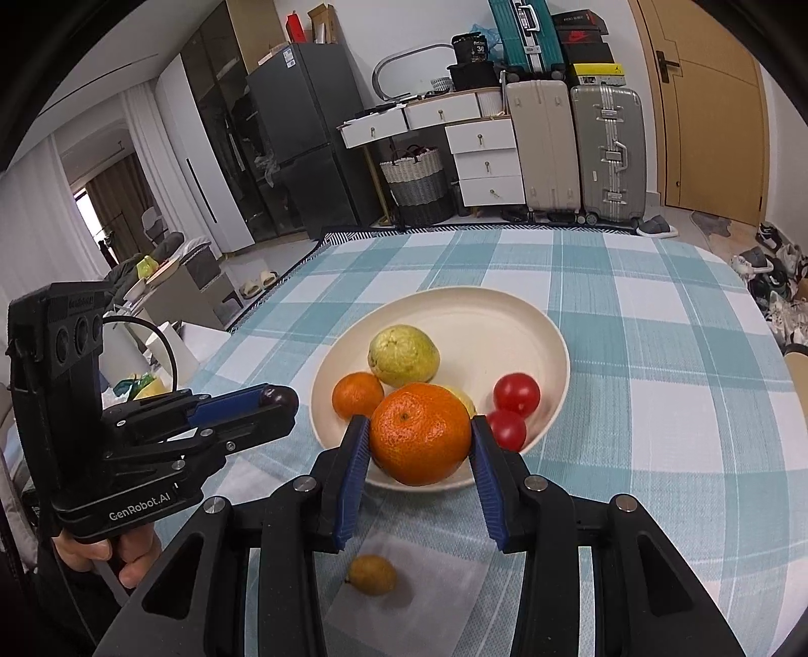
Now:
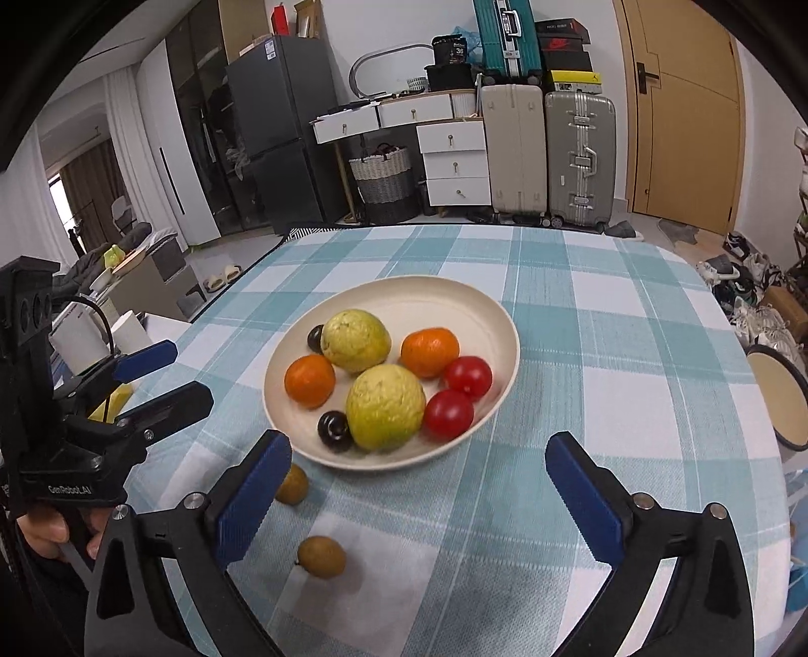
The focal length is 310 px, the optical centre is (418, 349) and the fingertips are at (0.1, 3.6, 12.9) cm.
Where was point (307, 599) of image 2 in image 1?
[356, 615]
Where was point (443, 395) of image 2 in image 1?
[497, 414]
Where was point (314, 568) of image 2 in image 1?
[364, 585]
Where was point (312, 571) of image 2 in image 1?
[362, 589]
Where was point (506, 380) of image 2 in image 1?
[556, 396]
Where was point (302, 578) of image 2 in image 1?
[351, 595]
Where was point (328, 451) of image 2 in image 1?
[378, 470]
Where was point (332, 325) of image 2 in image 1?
[379, 342]
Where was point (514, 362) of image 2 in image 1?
[565, 376]
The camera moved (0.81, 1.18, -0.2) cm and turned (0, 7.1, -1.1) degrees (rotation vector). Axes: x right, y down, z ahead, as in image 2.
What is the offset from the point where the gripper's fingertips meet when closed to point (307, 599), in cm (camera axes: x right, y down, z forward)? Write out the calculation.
Same point in image 1: (356, 615)
Lens distortion: too large to triangulate
Estimated depth ≈ 12.3 cm
Right of the camera ≈ -6.2 cm
Down from the camera ≈ 14.0 cm
From the fingertips = (right, down, depth) - fingertips = (-6.2, 14.0, 12.3) - (0.1, 3.6, 12.9) = (-6.3, 10.4, -0.6) cm
If I closed now, would that point be between the fingertips? no
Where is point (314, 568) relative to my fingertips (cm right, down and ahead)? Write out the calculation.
Same point in image 1: (364, 585)
Lens distortion: too large to triangulate
Estimated depth ≈ 12.2 cm
Right of the camera ≈ -5.3 cm
Down from the camera ≈ 11.1 cm
From the fingertips = (right, down, depth) - fingertips = (-5.3, 11.1, 12.2) - (0.1, 3.6, 12.9) = (-5.4, 7.5, -0.7) cm
If I closed now, would that point be between the fingertips? no
